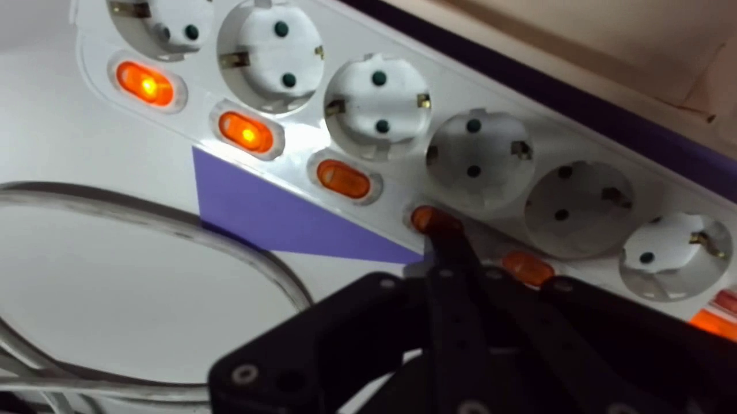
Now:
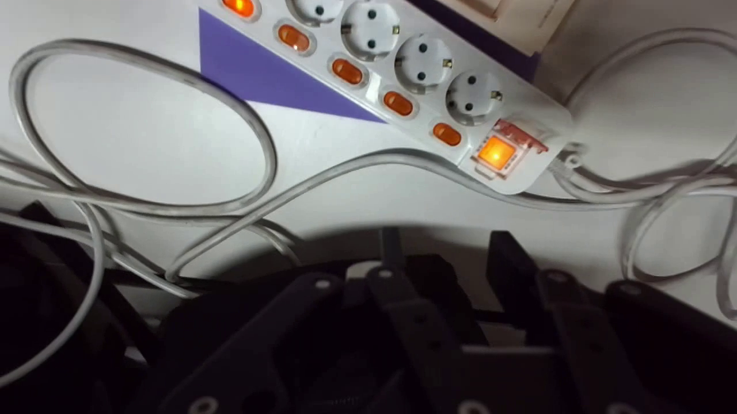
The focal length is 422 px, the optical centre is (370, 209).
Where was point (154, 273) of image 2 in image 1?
out of view
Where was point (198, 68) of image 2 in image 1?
[197, 213]
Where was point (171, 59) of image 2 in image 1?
[157, 201]
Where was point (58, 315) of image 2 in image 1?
out of view
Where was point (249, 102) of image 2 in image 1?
[273, 252]
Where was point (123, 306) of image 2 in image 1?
out of view
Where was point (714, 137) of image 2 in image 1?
out of view
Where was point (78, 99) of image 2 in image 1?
[33, 260]
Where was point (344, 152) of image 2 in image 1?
hidden
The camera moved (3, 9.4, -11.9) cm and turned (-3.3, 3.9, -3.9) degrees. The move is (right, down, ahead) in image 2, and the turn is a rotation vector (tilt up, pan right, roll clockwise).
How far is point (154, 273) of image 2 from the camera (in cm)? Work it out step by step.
In image 1: out of view, so can't triangulate
Depth ≈ 42.3 cm
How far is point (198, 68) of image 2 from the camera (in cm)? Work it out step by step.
In image 1: (197, 213)
Lens distortion: small
With the camera's turn undone = (197, 213) rotated by (3.3, -3.9, 3.9) degrees = (163, 175)
Disparity in y = 175 - 68 = 107 px
Pixels from centre = 175 - 209 = -34 px
Depth = (focal length × move down - pixels from centre × move ahead) / disparity = (422 × 9.4 - (-34) × (-11.9)) / 107 = (3966.8 - 404.6) / 107 = 3562.2 / 107 = 33.3 cm
